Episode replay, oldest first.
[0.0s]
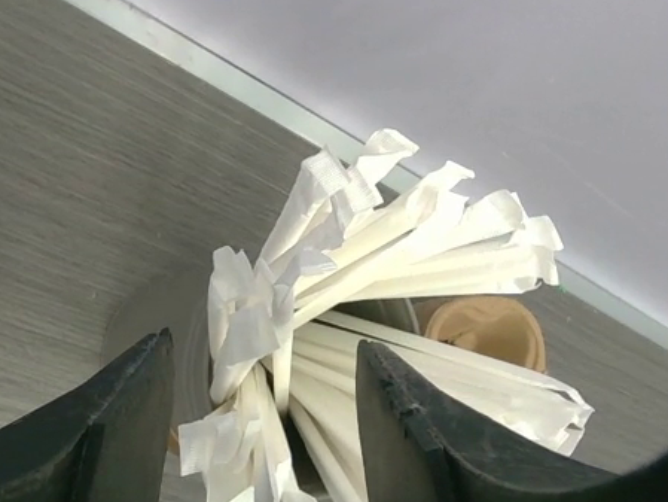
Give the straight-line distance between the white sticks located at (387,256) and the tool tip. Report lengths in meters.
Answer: 0.087
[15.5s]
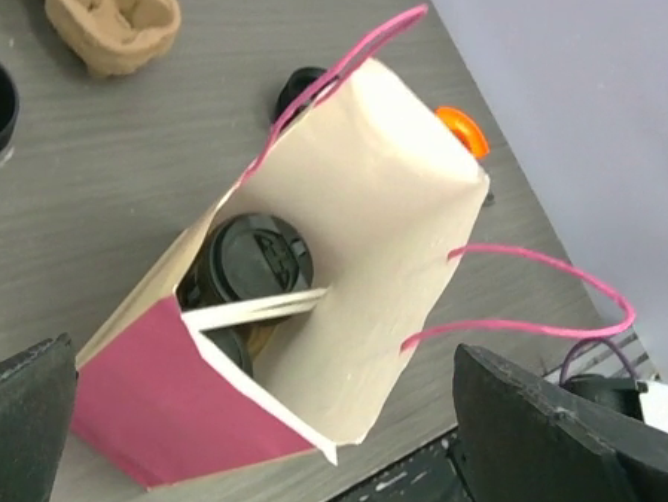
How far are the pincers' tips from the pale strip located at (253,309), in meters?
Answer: 0.251
